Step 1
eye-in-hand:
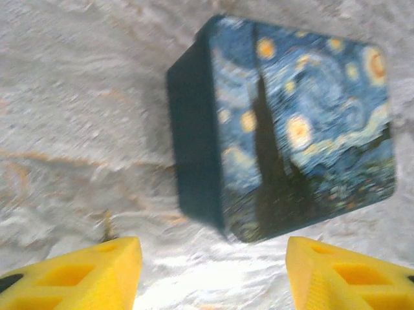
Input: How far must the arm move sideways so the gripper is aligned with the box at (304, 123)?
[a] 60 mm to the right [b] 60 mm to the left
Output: a
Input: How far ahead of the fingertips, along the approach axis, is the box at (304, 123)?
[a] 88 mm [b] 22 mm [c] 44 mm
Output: a
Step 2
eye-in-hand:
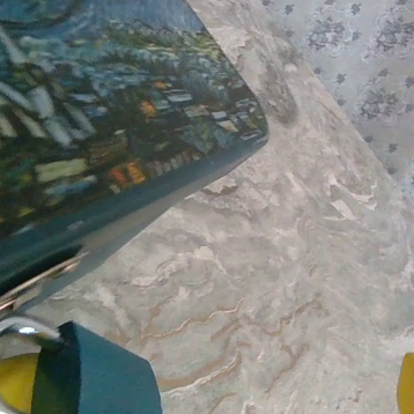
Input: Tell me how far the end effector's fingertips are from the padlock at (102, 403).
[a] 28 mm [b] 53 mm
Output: a
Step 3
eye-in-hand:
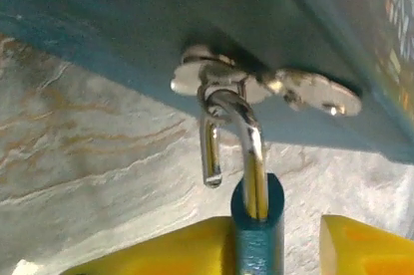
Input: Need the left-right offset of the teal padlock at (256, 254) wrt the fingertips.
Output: 3 mm to the left
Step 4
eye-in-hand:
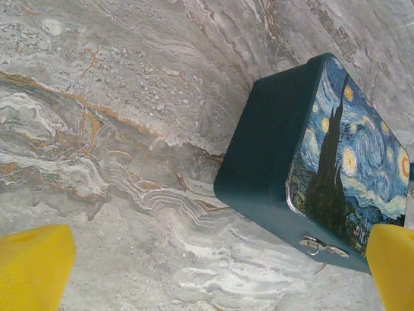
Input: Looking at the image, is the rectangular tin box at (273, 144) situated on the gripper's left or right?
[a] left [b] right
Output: b
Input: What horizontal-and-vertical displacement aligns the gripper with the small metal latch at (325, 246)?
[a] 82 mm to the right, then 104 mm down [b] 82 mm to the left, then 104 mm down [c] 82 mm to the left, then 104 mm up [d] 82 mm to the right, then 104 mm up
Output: a
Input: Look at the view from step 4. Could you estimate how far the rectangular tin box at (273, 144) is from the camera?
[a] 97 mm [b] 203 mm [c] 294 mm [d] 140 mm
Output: b
